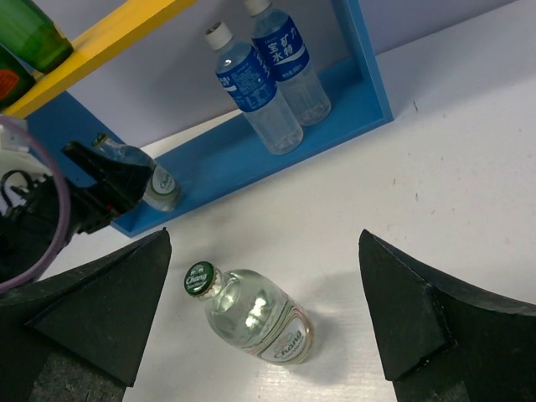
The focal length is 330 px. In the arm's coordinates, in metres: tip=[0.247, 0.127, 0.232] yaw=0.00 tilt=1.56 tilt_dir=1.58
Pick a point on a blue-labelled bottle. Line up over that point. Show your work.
Blue-labelled bottle: pixel (243, 73)
Where the gripper would land: (390, 357)
Offset right in the picture ≈ -0.080 m
Offset up in the picture ≈ 0.311 m
Picture right, in the arm's axes = (cos(yaw), sin(yaw)) = (cos(0.00), sin(0.00)) = (1.000, 0.000)
Picture up, in the arm's axes = (-sin(yaw), cos(yaw)) = (0.000, 1.000)
Move = offset right × picture right + offset up × picture up = -0.080 × (1.000, 0.000) + 0.311 × (0.000, 1.000) = (-0.080, 0.311) m
New position = tip + move = (0.247, 0.127) + (-0.080, 0.311) = (0.167, 0.438) m
Distance to move = √((-0.080)² + 0.311²) = 0.321 m
Lined up before moving (within 0.02 m)? 0.321 ≥ 0.02, so no
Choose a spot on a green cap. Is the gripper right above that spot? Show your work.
Green cap: pixel (199, 276)
Where the gripper would land: (390, 357)
Offset right in the picture ≈ -0.091 m
Offset up in the picture ≈ 0.029 m
Picture right, in the arm's axes = (cos(yaw), sin(yaw)) = (cos(0.00), sin(0.00)) = (1.000, 0.000)
Picture up, in the arm's axes = (-sin(yaw), cos(yaw)) = (0.000, 1.000)
Move = offset right × picture right + offset up × picture up = -0.091 × (1.000, 0.000) + 0.029 × (0.000, 1.000) = (-0.091, 0.029) m
New position = tip + move = (0.247, 0.127) + (-0.091, 0.029) = (0.156, 0.156) m
Distance to move = √((-0.091)² + 0.029²) = 0.096 m
Lined up (within 0.02 m)? 0.096 ≥ 0.02, so no
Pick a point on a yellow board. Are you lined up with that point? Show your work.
Yellow board: pixel (138, 17)
Where the gripper would land: (390, 357)
Offset right in the picture ≈ -0.153 m
Offset up in the picture ≈ 0.324 m
Picture right, in the arm's axes = (cos(yaw), sin(yaw)) = (cos(0.00), sin(0.00)) = (1.000, 0.000)
Picture up, in the arm's axes = (-sin(yaw), cos(yaw)) = (0.000, 1.000)
Move = offset right × picture right + offset up × picture up = -0.153 × (1.000, 0.000) + 0.324 × (0.000, 1.000) = (-0.153, 0.324) m
New position = tip + move = (0.247, 0.127) + (-0.153, 0.324) = (0.094, 0.451) m
Distance to move = √((-0.153)² + 0.324²) = 0.358 m
Lined up (within 0.02 m)? 0.358 ≥ 0.02, so no
